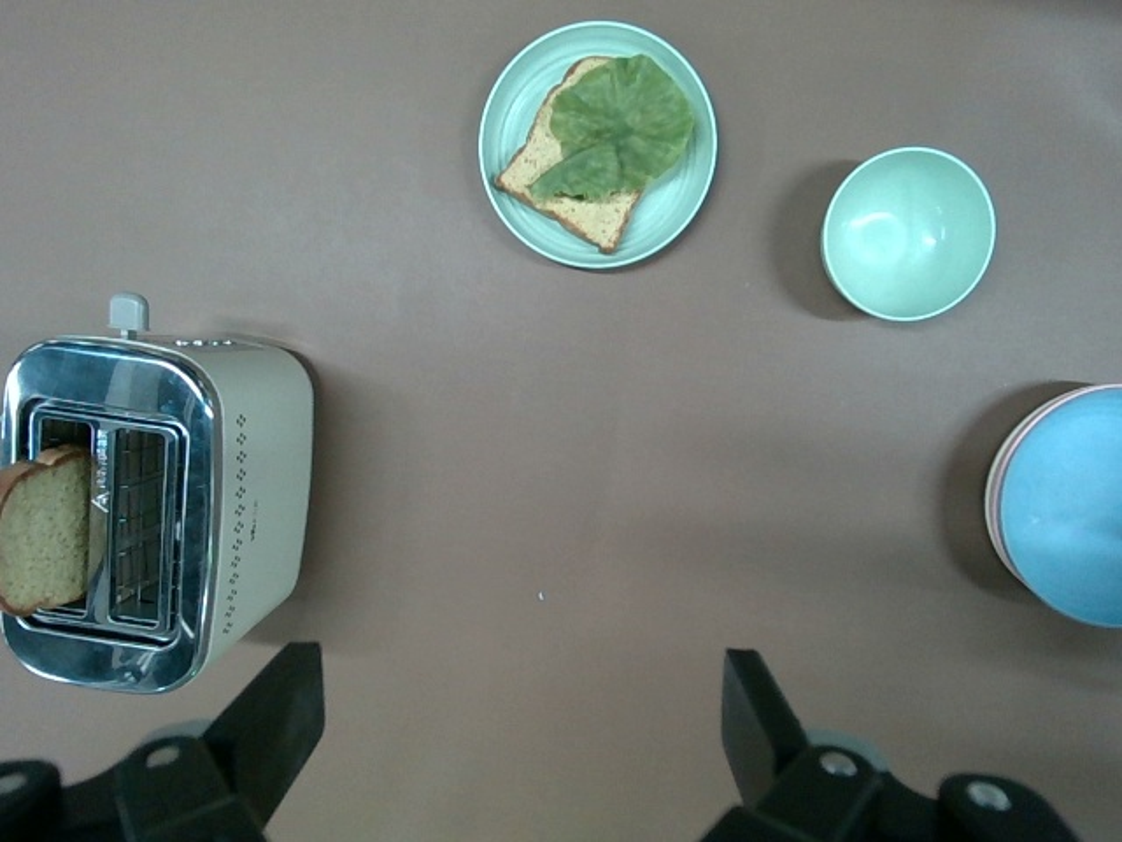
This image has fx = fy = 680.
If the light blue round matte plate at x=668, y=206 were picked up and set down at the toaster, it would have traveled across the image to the left.
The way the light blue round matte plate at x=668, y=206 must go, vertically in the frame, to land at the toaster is down.
